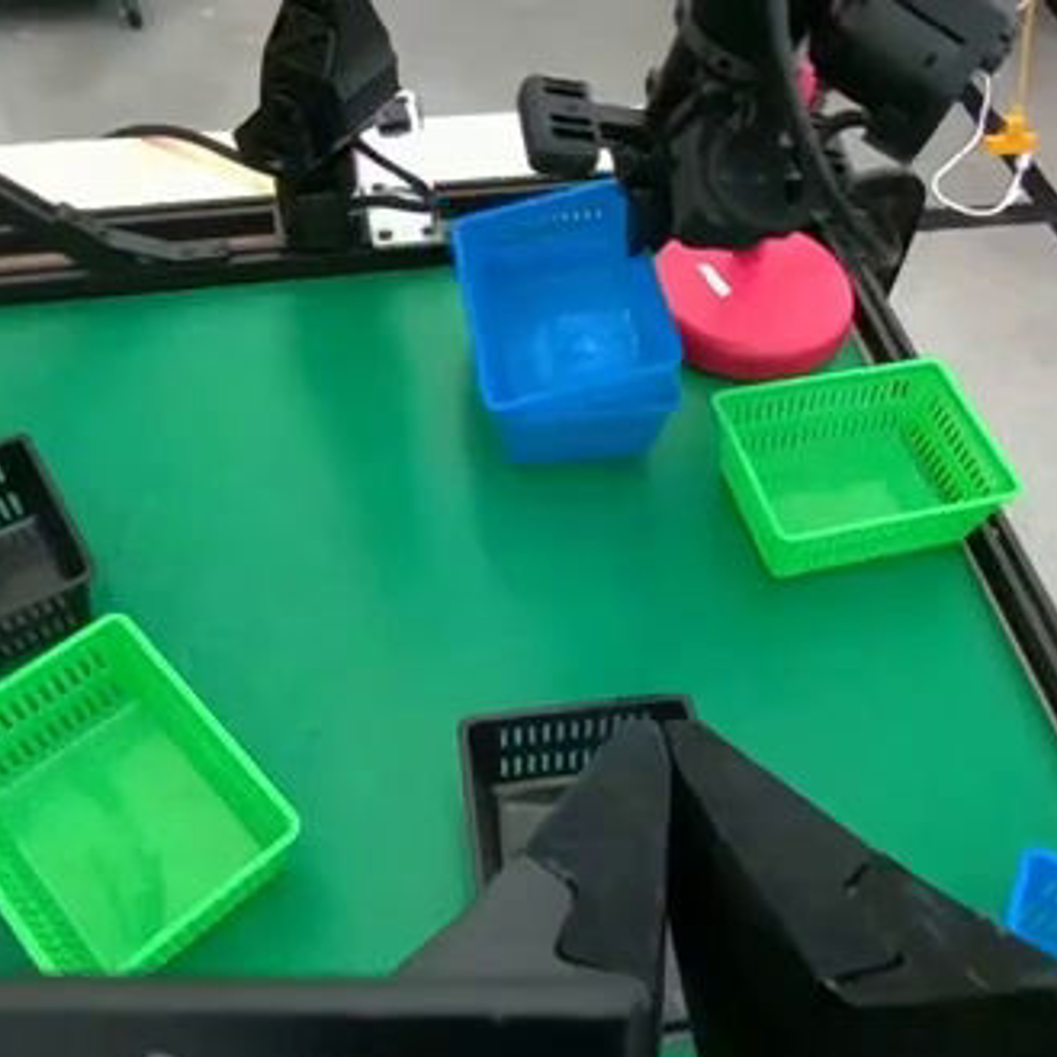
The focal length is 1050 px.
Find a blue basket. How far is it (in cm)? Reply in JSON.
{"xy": [570, 322], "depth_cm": 69.7}
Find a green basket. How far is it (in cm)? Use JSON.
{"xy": [120, 824], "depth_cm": 49.7}
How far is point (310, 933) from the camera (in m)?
0.48
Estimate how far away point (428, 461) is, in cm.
64.1
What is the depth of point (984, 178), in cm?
230.1
